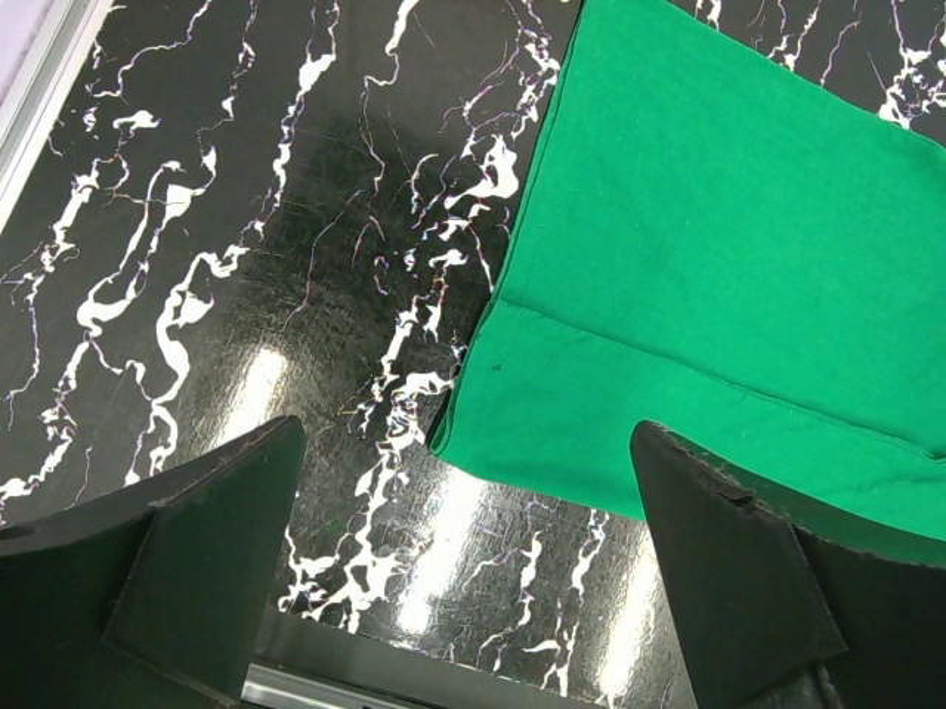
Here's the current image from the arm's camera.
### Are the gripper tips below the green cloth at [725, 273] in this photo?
yes

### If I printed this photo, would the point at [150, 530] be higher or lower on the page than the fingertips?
lower

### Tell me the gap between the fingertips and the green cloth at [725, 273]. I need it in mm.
302 mm

